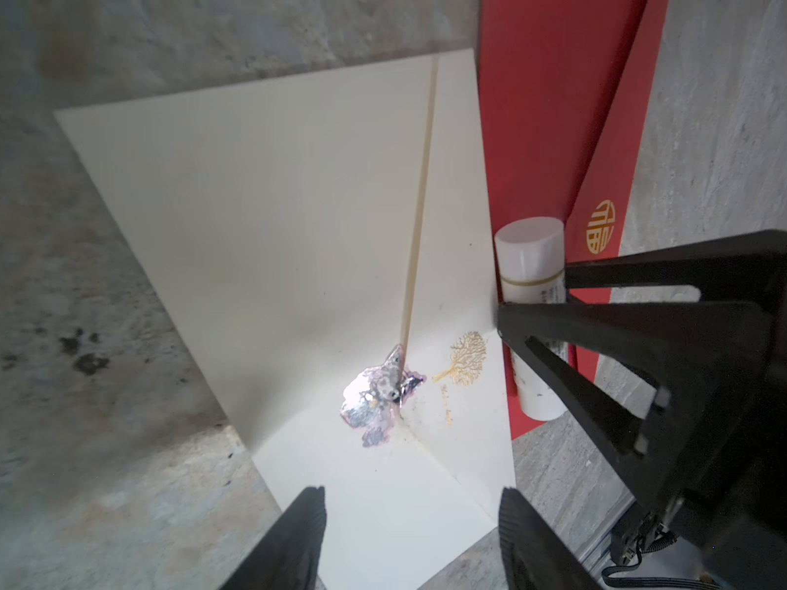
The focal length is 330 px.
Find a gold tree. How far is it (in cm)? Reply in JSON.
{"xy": [467, 355], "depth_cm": 14.6}
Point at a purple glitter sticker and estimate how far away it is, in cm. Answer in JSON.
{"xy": [385, 384], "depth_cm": 12.9}
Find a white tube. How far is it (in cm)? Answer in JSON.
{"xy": [529, 240], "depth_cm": 12.2}
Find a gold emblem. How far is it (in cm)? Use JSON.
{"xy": [602, 222], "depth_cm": 17.2}
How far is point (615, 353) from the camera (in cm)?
9.6
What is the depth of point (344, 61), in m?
0.093
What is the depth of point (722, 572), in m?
0.083
